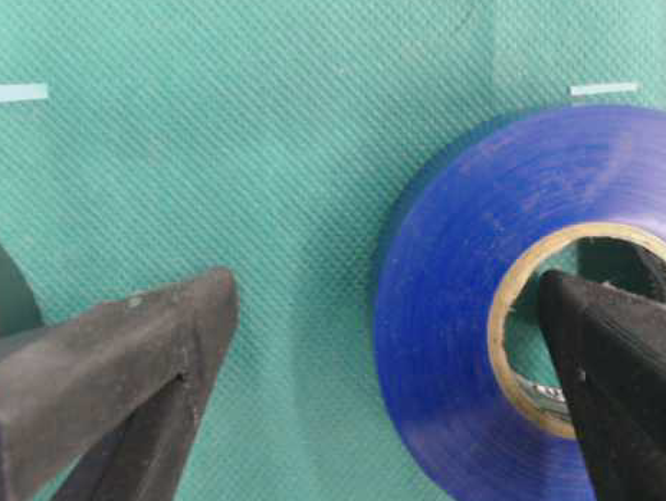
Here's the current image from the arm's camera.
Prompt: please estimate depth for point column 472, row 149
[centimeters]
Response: 15.1 cm

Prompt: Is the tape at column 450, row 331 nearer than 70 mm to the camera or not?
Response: no

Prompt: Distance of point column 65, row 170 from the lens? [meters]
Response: 0.167 m

